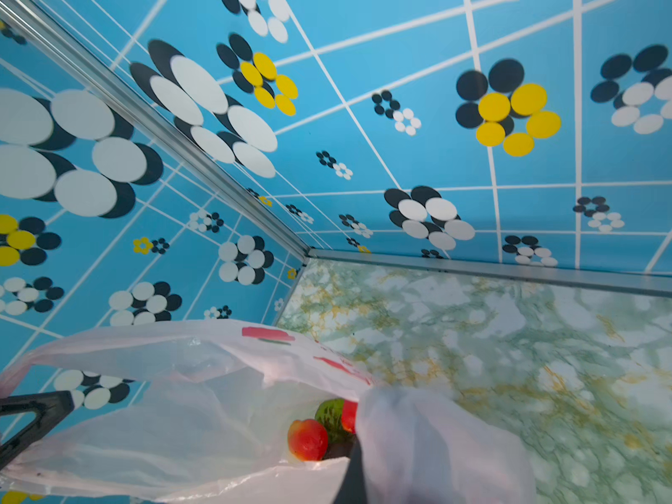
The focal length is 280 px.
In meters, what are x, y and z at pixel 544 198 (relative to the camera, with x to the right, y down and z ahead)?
(0.281, -0.067, 0.339)

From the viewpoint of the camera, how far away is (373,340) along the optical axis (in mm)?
560

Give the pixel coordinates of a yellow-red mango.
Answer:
(308, 438)

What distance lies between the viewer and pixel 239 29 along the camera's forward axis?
36.6 cm

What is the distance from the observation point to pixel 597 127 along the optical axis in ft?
0.795

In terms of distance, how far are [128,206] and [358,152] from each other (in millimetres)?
479

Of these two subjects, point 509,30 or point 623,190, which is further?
point 623,190

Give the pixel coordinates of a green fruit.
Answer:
[329,415]

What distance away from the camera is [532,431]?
0.336m

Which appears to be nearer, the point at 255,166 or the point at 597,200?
the point at 597,200

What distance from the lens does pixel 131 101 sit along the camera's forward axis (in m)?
0.591

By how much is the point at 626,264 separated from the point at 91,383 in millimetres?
931

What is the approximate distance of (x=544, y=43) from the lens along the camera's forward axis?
0.215 meters

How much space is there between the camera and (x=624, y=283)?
346mm

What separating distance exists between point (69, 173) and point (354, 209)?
0.500 meters

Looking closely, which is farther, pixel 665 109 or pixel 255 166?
pixel 255 166

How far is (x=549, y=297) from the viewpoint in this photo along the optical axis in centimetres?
39.5

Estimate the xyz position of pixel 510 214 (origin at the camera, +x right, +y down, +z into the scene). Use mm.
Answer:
(267, -53, 392)

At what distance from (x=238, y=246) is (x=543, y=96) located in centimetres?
71.0
